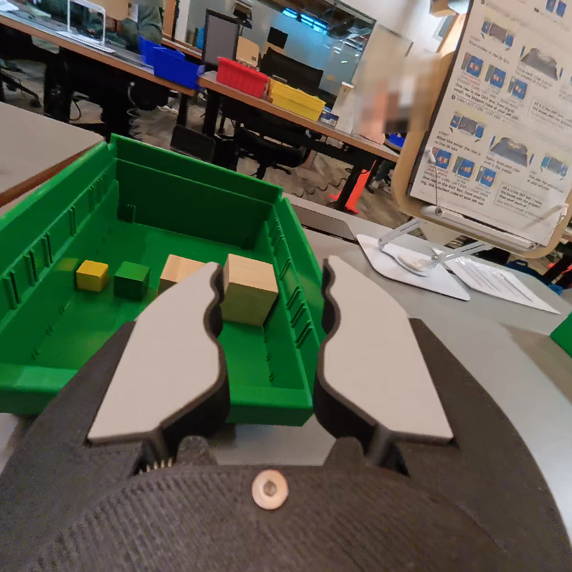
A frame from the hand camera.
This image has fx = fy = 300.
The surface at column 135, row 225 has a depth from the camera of 38.2 centimeters.
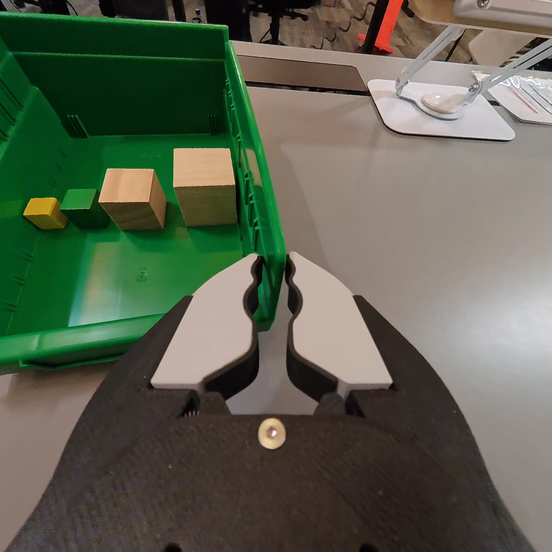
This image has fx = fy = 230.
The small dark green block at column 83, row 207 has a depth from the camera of 20.3 centimeters.
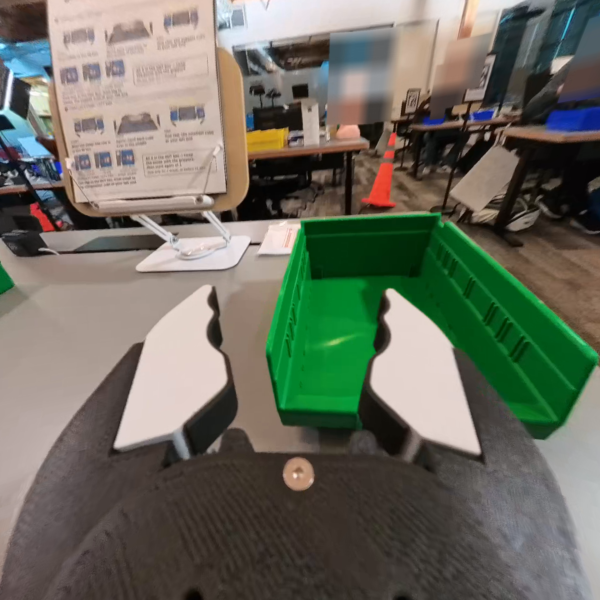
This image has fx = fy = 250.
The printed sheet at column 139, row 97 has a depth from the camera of 40.3 centimeters.
